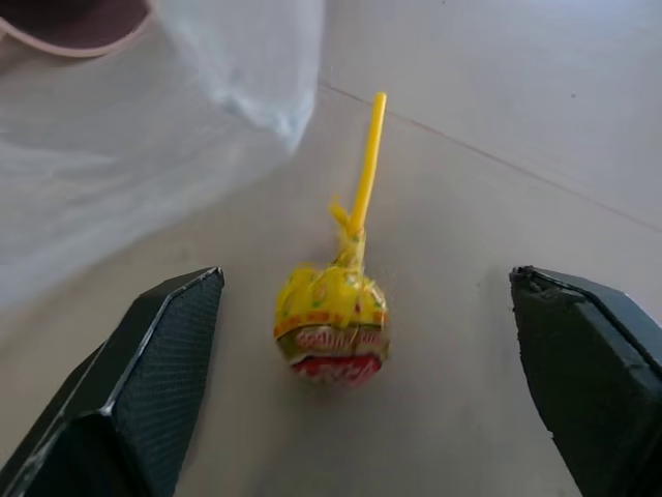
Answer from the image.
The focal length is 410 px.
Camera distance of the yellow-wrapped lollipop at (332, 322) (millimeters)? 84 millimeters
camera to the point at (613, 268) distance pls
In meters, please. 0.110 meters
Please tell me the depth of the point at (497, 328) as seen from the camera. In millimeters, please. 98 millimeters
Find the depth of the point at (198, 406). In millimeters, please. 79 millimeters
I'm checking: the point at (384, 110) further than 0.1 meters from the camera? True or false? true
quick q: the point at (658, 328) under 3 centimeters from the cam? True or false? false
